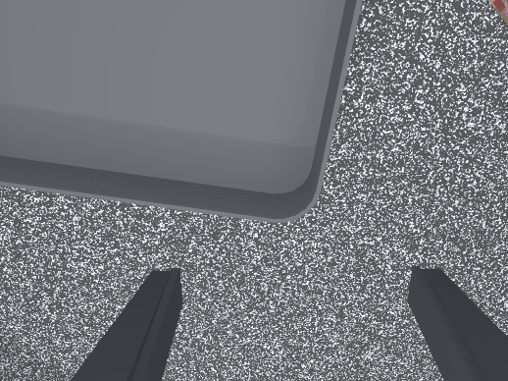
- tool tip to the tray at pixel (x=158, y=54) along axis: 18.5 centimeters
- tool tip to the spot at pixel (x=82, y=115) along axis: 18.6 centimeters
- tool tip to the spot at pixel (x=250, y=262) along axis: 18.9 centimeters
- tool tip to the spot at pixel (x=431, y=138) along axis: 18.6 centimeters
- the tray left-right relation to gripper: left
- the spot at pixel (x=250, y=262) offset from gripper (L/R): left 2.2 centimeters
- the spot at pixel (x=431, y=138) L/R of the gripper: right
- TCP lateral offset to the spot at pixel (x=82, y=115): left 13.7 centimeters
